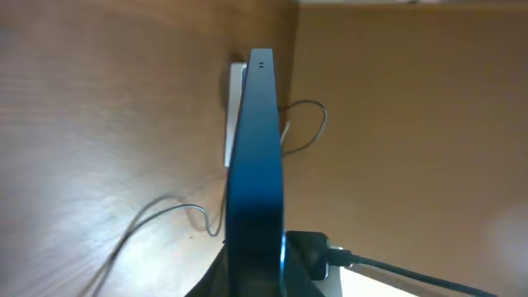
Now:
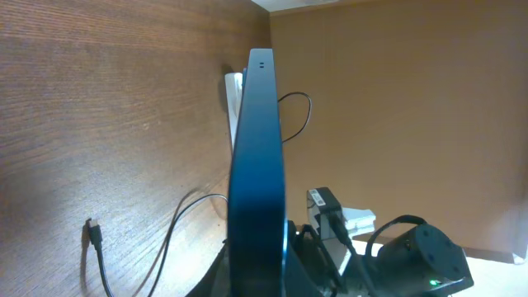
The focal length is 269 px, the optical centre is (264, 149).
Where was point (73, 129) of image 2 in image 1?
out of view
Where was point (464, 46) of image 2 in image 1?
[515, 81]
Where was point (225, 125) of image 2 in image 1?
[221, 125]
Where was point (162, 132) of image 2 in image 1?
[131, 124]
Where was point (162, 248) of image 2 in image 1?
[106, 267]
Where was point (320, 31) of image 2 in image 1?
[352, 34]
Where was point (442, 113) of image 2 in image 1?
[472, 152]
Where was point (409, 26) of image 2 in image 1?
[455, 47]
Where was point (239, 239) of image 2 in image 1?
on the gripper
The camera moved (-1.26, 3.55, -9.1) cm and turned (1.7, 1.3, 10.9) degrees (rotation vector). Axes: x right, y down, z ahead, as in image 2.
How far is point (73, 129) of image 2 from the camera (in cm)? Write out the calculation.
In image 1: out of view, so can't triangulate
Depth ≈ 27.1 cm
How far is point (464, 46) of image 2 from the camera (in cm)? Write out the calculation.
In image 1: (515, 81)
Lens distortion: small
With the camera's turn undone = (515, 81) rotated by (-1.7, -1.3, -10.9) degrees = (486, 46)
Parallax in x = 486 - 464 = 22 px
Pixels from centre = 486 - 264 = 222 px
Depth = (focal length * move right - pixels from centre * move ahead) / parallax = (269 * (-1.26) - 222 * (-9.1)) / 22 = (-338.94 - (-2020.2)) / 22 = 1681.26 / 22 = 76.4 cm
